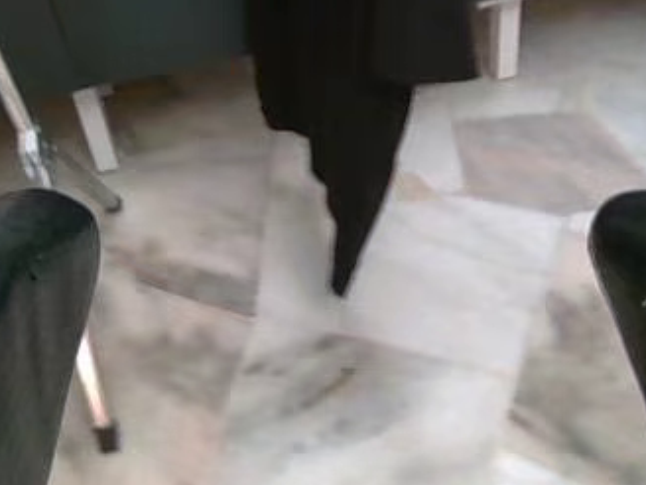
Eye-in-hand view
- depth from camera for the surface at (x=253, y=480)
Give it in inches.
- Roughly 35.2in.
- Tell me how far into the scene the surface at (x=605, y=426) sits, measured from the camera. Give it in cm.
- Roughly 92.4cm.
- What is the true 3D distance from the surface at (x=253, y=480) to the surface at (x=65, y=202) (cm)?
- Roughly 84.0cm.
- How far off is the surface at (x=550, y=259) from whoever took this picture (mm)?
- Roughly 1096mm.
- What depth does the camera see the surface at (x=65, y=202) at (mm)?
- Roughly 96mm.
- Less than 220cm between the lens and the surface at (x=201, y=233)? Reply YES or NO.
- YES.
